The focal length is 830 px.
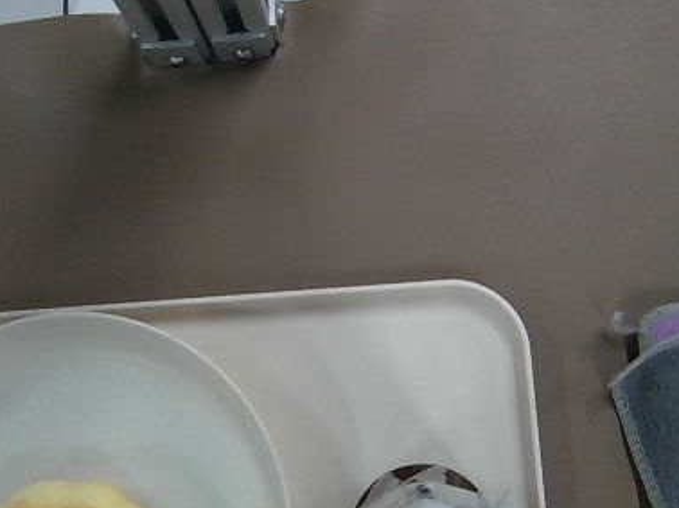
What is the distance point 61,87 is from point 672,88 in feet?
0.984

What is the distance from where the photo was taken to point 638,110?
1.328ft

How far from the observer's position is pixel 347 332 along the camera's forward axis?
1.281 ft

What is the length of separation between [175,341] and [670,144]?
9.82 inches

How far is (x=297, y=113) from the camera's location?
1.360 ft

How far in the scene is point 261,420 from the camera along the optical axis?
38.5 centimetres

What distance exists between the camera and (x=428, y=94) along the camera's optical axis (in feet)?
1.354

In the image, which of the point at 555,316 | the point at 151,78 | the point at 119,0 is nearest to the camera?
the point at 119,0

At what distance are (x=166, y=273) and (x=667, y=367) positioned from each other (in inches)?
9.27

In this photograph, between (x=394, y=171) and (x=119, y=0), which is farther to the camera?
(x=394, y=171)

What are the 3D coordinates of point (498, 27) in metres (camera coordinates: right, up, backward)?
(0.077, 0.110, -0.417)

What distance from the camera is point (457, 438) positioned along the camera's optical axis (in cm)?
37.8

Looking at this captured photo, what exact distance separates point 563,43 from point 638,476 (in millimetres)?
207

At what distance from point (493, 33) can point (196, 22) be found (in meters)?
0.144

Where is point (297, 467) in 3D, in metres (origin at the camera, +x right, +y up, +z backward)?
(-0.020, -0.099, -0.380)

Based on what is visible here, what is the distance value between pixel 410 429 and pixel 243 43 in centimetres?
19.9

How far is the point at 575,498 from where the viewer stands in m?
0.371

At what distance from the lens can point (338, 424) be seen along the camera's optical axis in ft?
1.254

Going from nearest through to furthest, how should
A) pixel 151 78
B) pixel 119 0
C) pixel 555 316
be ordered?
1. pixel 119 0
2. pixel 555 316
3. pixel 151 78

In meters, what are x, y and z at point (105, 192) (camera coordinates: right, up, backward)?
(-0.117, 0.030, -0.413)

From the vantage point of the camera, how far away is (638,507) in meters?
0.369

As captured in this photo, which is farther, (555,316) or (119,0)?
(555,316)

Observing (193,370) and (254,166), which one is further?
(254,166)
